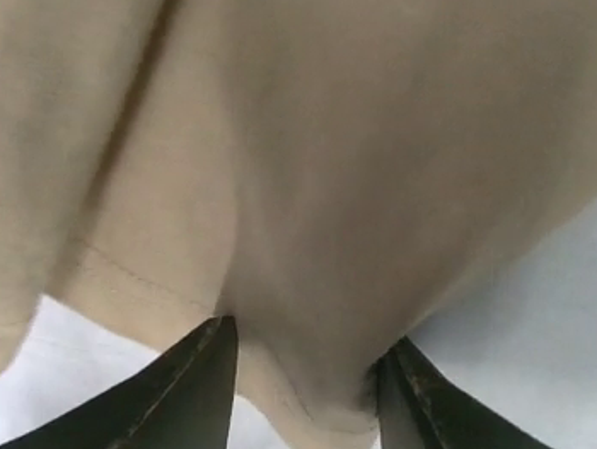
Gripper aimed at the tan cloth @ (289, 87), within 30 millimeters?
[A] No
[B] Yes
[A] No
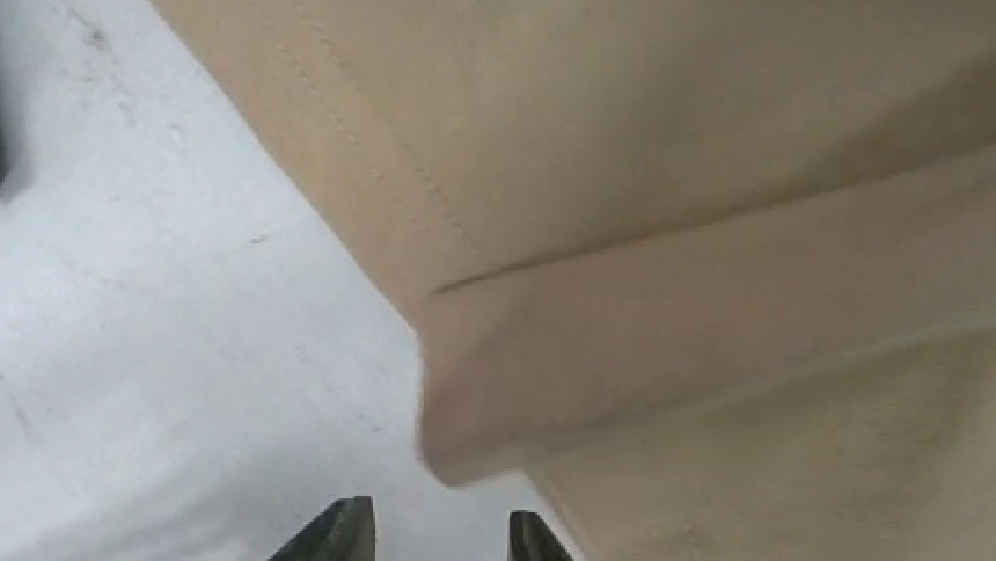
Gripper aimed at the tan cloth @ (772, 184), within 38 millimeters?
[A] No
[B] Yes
[A] No
